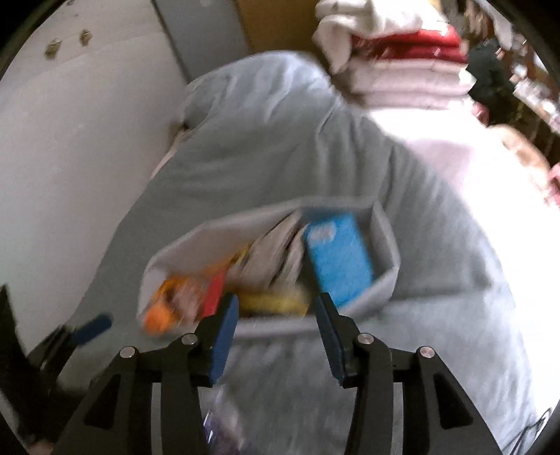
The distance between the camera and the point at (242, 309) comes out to 235mm.
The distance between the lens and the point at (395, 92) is 573mm.
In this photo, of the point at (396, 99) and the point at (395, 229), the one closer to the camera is the point at (395, 229).
